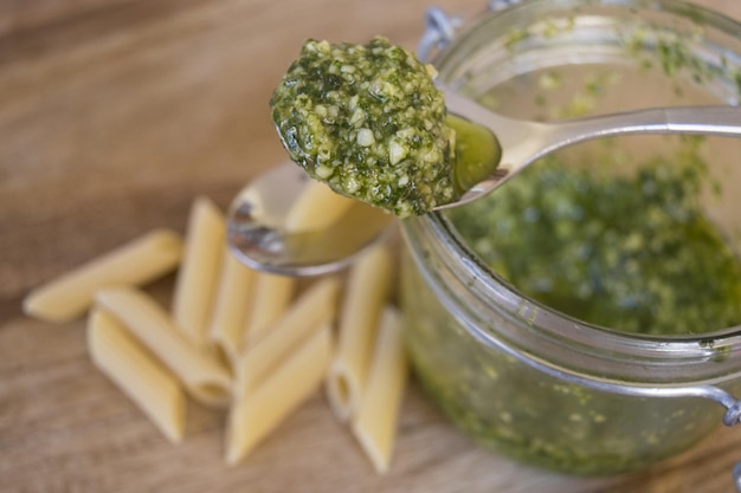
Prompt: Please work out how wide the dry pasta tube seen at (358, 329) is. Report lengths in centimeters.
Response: 0.9 centimetres

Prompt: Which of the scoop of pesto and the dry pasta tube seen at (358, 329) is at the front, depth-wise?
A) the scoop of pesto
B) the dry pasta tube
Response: A

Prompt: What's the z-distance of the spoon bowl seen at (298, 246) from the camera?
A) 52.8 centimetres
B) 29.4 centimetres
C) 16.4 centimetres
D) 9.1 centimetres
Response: B

